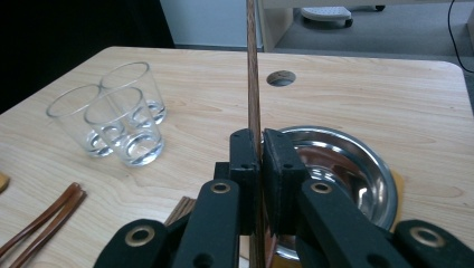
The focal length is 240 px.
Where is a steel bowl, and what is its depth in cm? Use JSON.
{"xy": [341, 161], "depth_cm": 23.7}
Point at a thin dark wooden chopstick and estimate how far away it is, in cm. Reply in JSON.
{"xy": [73, 189], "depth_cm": 31.3}
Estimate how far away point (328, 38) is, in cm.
168.1
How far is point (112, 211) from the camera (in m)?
0.285
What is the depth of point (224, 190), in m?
0.070
